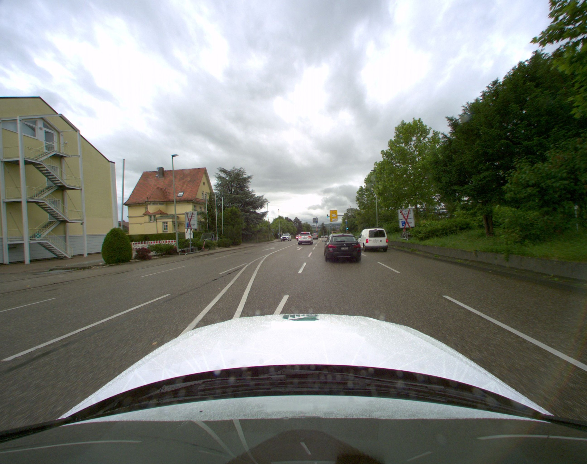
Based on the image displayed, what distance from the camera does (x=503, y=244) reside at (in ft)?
26.4

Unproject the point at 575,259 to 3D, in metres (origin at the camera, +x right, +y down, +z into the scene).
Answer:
(7.49, 0.78, 5.93)

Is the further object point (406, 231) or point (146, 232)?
point (146, 232)

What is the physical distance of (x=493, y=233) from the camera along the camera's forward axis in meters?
11.6

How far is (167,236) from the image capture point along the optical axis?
34.6m

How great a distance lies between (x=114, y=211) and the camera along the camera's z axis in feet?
88.5

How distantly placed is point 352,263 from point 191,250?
658 inches

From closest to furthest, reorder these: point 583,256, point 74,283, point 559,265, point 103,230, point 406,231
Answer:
point 583,256 < point 559,265 < point 74,283 < point 406,231 < point 103,230

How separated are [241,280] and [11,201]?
23444mm

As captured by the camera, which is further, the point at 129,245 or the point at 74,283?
the point at 129,245

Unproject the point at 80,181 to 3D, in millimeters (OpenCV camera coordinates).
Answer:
(-21113, -4690, 21397)

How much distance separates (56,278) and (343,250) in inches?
511

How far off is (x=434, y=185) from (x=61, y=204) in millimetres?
31815

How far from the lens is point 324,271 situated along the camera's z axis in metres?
8.54

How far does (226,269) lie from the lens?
9.69 meters

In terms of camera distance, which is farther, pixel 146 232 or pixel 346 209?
pixel 346 209

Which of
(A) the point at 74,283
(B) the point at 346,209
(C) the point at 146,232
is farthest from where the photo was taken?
(B) the point at 346,209

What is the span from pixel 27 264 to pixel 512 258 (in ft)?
99.4

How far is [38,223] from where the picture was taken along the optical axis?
19.6 m

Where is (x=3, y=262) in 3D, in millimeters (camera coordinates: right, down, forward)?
(-23078, 2479, 17250)

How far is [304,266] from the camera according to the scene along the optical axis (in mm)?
9971

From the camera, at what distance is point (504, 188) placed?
24.7 ft

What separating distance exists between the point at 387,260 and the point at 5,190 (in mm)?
28983
